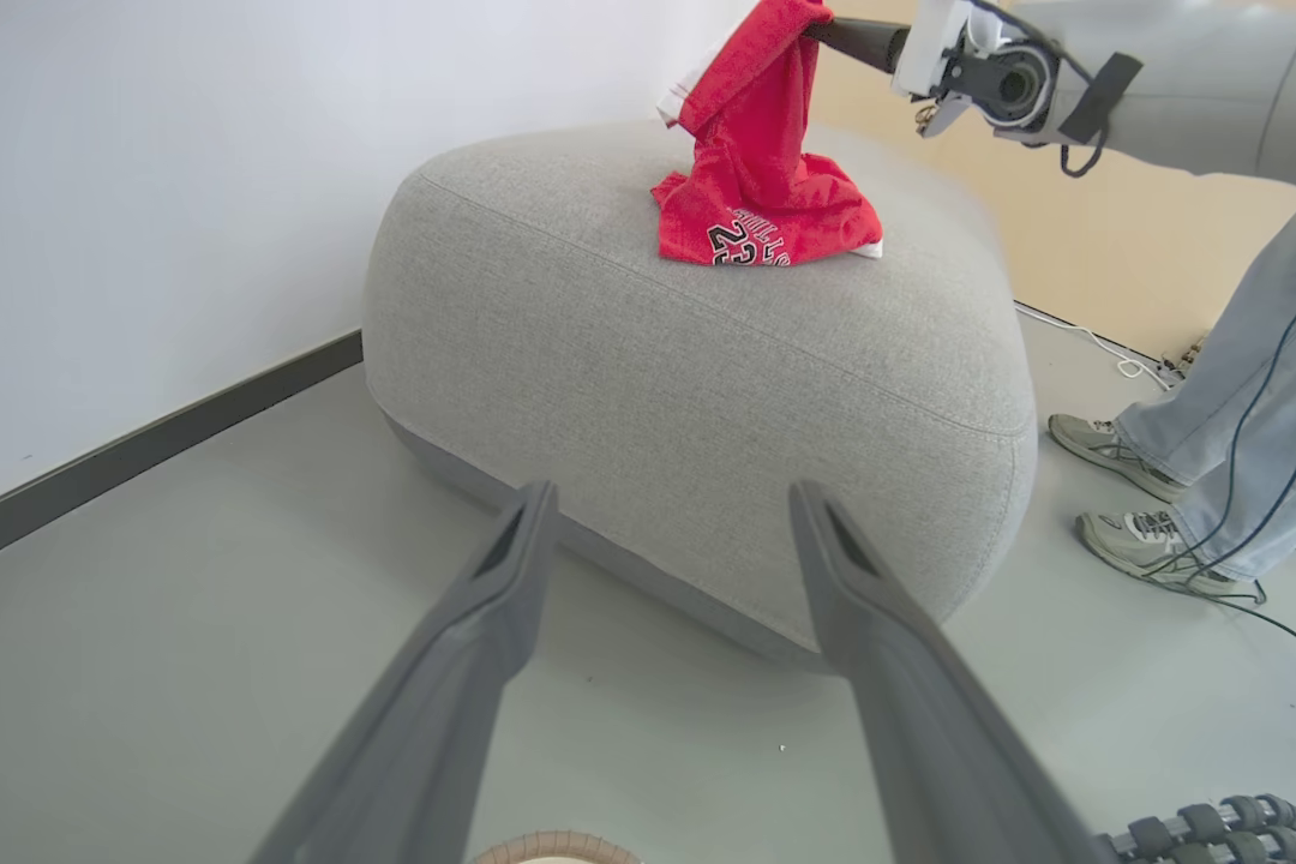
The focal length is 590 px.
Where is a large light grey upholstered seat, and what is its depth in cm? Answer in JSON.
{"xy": [696, 360], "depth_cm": 39.8}
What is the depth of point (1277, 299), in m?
0.842
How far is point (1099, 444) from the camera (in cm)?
111.2
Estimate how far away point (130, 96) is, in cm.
41.2
